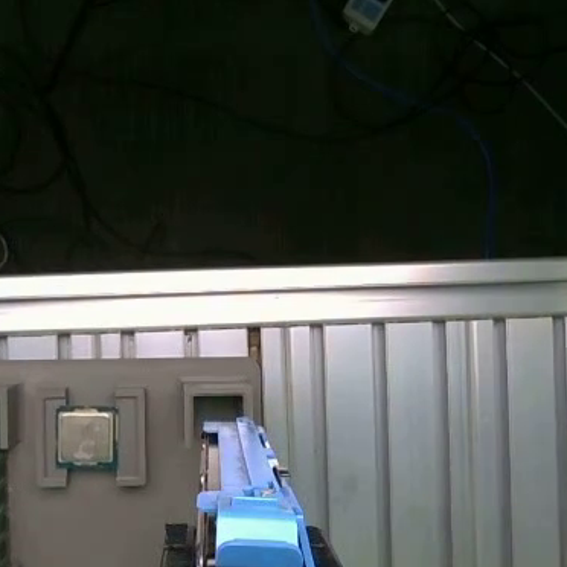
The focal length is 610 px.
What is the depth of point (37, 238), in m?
1.201
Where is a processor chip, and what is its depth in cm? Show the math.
Location: (84, 429)
Opposite edges: (86, 407), (86, 467)
Span in pixels = 467 − 407 = 60 px
Actual span ≈ 3.5 cm
Depth = focal length × actual span ÷ span in pixels = 610 × 3.5 ÷ 60 = 35.6 cm
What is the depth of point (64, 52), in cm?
119.9
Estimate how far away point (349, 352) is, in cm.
38.2
